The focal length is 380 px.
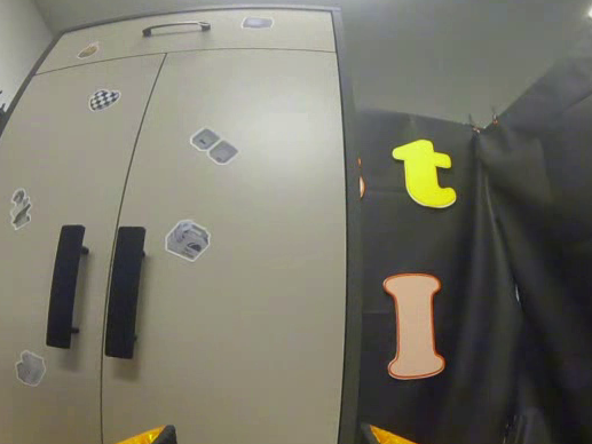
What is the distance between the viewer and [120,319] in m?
0.302

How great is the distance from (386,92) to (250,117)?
1117 mm

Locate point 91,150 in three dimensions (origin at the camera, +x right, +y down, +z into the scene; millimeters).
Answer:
(-256, -113, 409)

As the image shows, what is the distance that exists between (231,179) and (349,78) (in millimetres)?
233

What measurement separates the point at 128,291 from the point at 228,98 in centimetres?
29.5

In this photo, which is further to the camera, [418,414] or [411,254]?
[411,254]

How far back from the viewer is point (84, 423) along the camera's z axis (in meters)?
0.277

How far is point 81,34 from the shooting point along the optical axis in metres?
0.514

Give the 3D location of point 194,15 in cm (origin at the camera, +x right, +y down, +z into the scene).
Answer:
(-16.5, -42.0, 53.3)

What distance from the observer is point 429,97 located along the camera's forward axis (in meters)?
1.343

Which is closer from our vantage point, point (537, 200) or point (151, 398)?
point (151, 398)

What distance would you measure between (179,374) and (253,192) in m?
0.226

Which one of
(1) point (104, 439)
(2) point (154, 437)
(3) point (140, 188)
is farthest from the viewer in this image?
(3) point (140, 188)

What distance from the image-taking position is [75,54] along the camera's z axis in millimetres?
492

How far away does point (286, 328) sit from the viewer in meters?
0.333

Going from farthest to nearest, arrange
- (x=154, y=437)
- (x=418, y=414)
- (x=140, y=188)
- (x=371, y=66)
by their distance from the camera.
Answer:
(x=371, y=66) > (x=418, y=414) > (x=140, y=188) > (x=154, y=437)

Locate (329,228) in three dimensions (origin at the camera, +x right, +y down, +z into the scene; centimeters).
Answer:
(3.4, 0.7, 37.6)

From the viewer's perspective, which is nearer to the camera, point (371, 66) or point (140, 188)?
point (140, 188)

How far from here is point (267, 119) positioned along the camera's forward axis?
0.432 metres

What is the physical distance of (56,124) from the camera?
0.429 m

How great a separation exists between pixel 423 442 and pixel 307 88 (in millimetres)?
1100

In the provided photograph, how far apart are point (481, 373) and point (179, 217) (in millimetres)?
889

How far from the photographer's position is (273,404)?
11.89 inches
